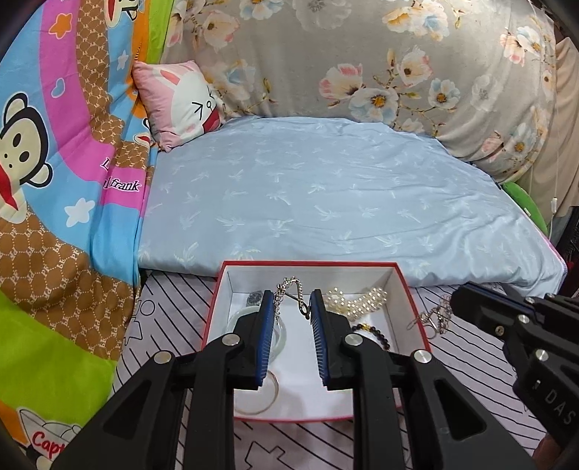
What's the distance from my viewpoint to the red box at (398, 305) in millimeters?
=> around 262 mm
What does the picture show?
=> A black gripper holds a silver chain-like piece of jewelry over a white, red-rimmed box of bracelets on a bed, with a cartoon-print fabric on the left.
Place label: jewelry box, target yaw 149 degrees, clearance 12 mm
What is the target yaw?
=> The target yaw is 149 degrees.
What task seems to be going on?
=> Sorting jewelry with a gripper
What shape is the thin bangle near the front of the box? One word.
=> Round
